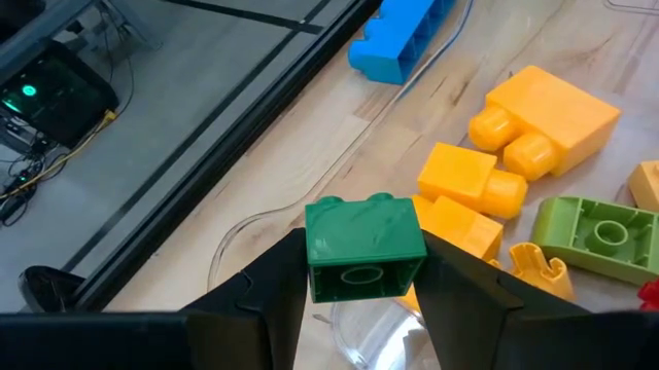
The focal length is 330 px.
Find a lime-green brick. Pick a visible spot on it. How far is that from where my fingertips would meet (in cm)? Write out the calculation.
Where the fingertips would meet: pixel (362, 246), depth ≈ 11.0 cm
Lime-green brick: pixel (594, 235), depth ≈ 16.4 cm
Forward = object depth - fingertip depth = 16.4 - 11.0 = 5.4 cm
Right of the fingertips ≈ 12.1 cm
Down from the fingertips ≈ 0.5 cm
Distance = sqrt(forward^2 + right^2 + down^2) = sqrt(5.4^2 + 12.1^2 + 0.5^2) = 13.3 cm
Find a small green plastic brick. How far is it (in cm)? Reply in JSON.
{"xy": [362, 245], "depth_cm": 8.8}
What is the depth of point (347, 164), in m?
0.276
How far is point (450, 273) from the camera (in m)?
0.077
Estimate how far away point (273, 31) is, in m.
2.192
